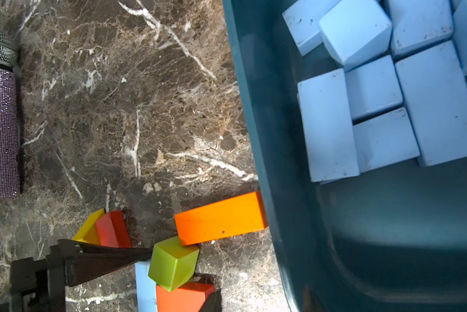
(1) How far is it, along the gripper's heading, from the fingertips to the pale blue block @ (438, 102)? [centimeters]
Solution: 6.8 centimeters.
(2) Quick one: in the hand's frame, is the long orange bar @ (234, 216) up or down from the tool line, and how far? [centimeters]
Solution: Go 2.4 centimeters down.
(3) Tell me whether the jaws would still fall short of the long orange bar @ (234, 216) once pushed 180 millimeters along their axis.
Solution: Nope
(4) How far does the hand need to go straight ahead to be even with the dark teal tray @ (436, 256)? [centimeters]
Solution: Roughly 4.1 centimeters ahead of the tips.
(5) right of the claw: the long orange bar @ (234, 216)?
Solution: Nope
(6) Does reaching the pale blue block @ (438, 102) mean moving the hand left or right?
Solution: For the pale blue block @ (438, 102), it's right.
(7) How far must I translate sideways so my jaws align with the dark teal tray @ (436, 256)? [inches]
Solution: Close to 4.3 inches right.
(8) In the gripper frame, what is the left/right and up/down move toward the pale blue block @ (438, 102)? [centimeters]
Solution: Shift 10.0 centimeters right and 6.5 centimeters up.
